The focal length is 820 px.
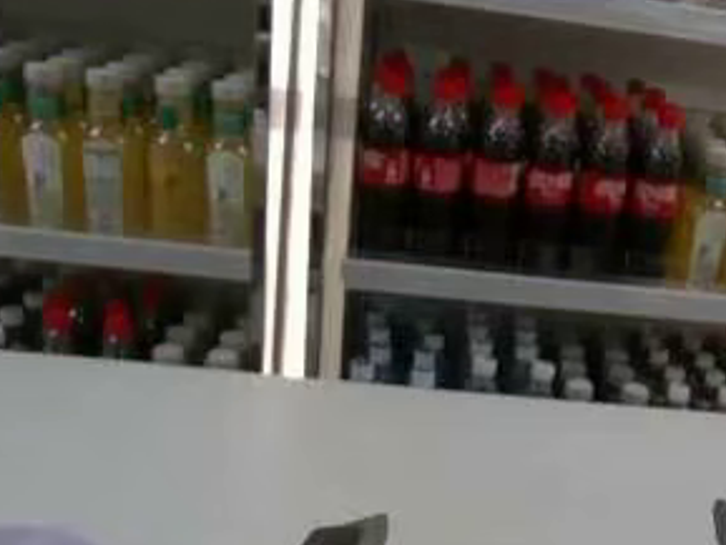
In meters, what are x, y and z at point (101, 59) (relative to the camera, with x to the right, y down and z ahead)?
(-0.344, -0.286, 1.240)

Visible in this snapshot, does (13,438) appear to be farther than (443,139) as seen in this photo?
No

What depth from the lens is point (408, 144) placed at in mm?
1075

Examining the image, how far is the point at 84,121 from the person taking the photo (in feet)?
3.660

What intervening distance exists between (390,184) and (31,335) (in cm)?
53.2

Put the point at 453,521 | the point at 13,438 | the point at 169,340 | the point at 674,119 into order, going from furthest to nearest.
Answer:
the point at 169,340
the point at 674,119
the point at 13,438
the point at 453,521

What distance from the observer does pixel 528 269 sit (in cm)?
108.0

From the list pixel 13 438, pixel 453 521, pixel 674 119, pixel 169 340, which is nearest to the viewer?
pixel 453 521

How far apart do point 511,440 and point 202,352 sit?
78.4 cm

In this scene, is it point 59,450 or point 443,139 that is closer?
point 59,450

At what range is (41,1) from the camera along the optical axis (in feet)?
4.465

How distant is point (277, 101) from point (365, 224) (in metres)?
0.217

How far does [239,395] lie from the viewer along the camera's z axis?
1.722 feet

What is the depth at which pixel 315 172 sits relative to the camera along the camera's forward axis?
0.962 meters

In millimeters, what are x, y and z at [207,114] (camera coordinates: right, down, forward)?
(-187, -196, 1113)

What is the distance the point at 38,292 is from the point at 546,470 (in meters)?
1.041

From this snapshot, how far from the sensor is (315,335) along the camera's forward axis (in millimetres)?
1101

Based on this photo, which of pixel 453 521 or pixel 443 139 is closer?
pixel 453 521

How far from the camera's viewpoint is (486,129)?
105.1 centimetres

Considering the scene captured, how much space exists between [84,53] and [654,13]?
746 mm

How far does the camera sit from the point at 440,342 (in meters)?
1.241

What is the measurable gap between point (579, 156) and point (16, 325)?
783 mm

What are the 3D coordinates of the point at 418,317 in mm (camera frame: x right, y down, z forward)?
(91, 73, 1327)
